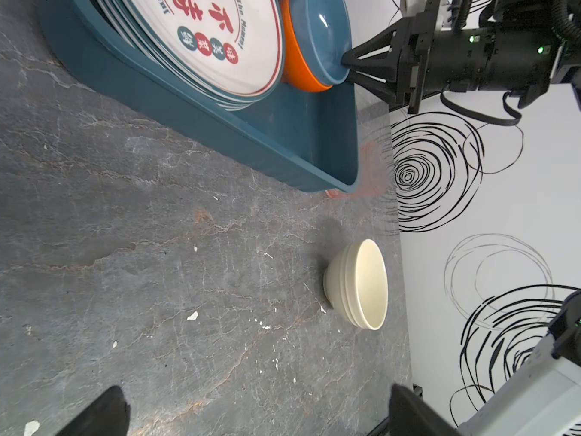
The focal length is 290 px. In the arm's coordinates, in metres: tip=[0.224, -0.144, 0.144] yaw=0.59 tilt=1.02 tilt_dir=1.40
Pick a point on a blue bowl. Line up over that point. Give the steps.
Blue bowl: at (317, 2)
Where the gripper would land: (90, 350)
Error right in the picture: about 0.188 m
Error up in the picture: about 0.355 m
Picture right, in the arm's axes = (cos(yaw), sin(yaw)) = (cos(0.59), sin(0.59)) = (0.831, 0.556)
Picture up, in the arm's axes = (-sin(yaw), cos(yaw)) = (-0.556, 0.831)
Move = error right * picture right + error up * picture up = 0.188 * (0.831, 0.556) + 0.355 * (-0.556, 0.831) = (-0.041, 0.400) m
Goal = tip + move = (0.224, -0.144) + (-0.041, 0.400) = (0.183, 0.256) m
Distance to move = sqrt((-0.041)^2 + 0.400^2) = 0.402 m
Lined up to begin with (within 0.02 m)? 0.402 >= 0.02, so no
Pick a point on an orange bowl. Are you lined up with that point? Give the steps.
Orange bowl: at (297, 74)
Where the gripper would land: (90, 350)
Error right in the picture: about 0.179 m
Error up in the picture: about 0.270 m
Picture right, in the arm's axes = (cos(yaw), sin(yaw)) = (cos(0.59), sin(0.59)) = (0.831, 0.556)
Picture up, in the arm's axes = (-sin(yaw), cos(yaw)) = (-0.556, 0.831)
Move = error right * picture right + error up * picture up = 0.179 * (0.831, 0.556) + 0.270 * (-0.556, 0.831) = (-0.001, 0.324) m
Goal = tip + move = (0.224, -0.144) + (-0.001, 0.324) = (0.223, 0.180) m
Distance to move = sqrt((-0.001)^2 + 0.324^2) = 0.324 m
Lined up (within 0.02 m)? 0.324 >= 0.02, so no
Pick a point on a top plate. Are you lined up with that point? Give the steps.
Top plate: at (211, 13)
Where the gripper would land: (90, 350)
Error right in the picture: about 0.062 m
Error up in the picture: about 0.268 m
Picture right, in the arm's axes = (cos(yaw), sin(yaw)) = (cos(0.59), sin(0.59)) = (0.831, 0.556)
Picture up, in the arm's axes = (-sin(yaw), cos(yaw)) = (-0.556, 0.831)
Move = error right * picture right + error up * picture up = 0.062 * (0.831, 0.556) + 0.268 * (-0.556, 0.831) = (-0.097, 0.257) m
Goal = tip + move = (0.224, -0.144) + (-0.097, 0.257) = (0.127, 0.113) m
Distance to move = sqrt((-0.097)^2 + 0.257^2) = 0.275 m
Lined up (within 0.02 m)? 0.275 >= 0.02, so no
